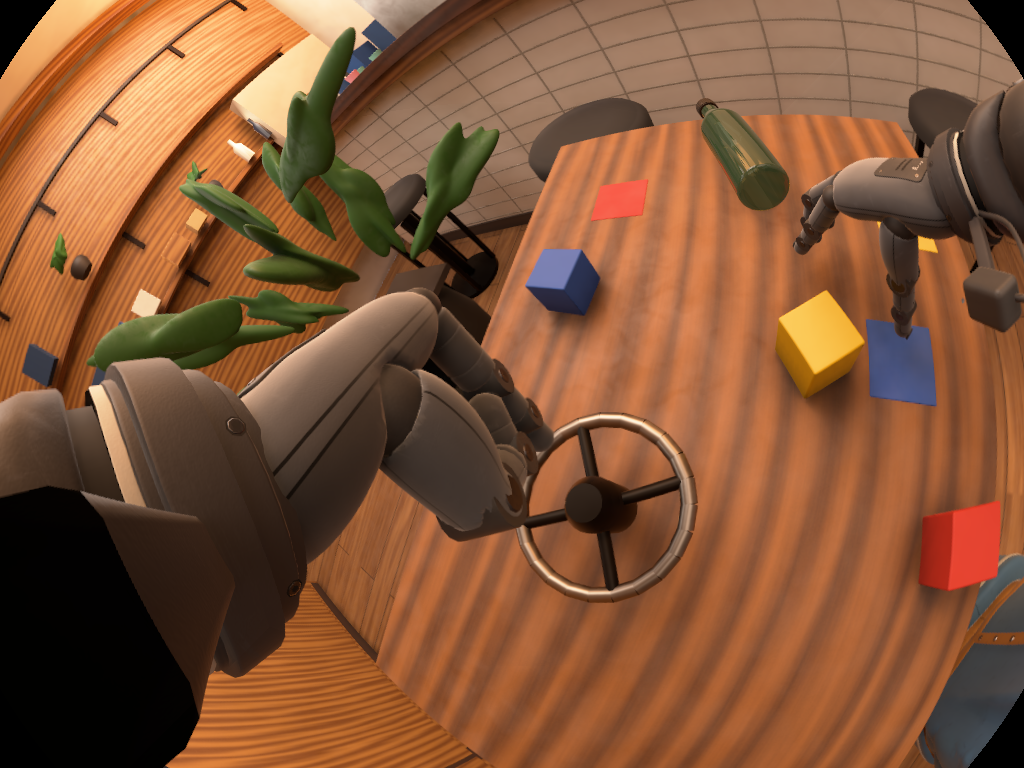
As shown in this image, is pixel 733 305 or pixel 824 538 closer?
pixel 824 538

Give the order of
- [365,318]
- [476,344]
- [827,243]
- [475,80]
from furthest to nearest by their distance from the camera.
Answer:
[475,80]
[827,243]
[476,344]
[365,318]

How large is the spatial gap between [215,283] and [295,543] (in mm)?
2324

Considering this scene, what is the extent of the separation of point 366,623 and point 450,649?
5.246ft

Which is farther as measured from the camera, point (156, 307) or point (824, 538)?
point (156, 307)

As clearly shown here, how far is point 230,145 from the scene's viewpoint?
1288 millimetres

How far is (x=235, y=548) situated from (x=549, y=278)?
0.368 meters

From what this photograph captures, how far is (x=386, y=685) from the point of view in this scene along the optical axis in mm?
1098

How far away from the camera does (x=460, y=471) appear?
0.300ft

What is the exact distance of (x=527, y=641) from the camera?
11.18 inches

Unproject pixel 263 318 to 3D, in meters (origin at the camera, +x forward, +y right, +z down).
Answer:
(1.171, -0.984, -0.259)

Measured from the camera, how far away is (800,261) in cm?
26.2

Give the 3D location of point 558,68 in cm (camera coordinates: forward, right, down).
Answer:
(90.2, 16.2, -109.6)

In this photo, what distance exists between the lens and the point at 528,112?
1138mm

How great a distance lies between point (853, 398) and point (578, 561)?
0.282m

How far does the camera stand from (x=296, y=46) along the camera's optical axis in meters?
1.283

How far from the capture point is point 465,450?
9.2 centimetres

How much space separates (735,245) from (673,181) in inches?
5.68

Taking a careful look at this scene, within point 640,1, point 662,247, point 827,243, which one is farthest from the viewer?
point 640,1

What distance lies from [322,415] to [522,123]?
1.566m

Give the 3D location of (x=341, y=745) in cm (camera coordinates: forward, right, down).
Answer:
(64.8, -56.0, 118.8)

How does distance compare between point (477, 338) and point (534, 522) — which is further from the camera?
point (477, 338)

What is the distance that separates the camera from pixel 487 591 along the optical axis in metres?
0.330
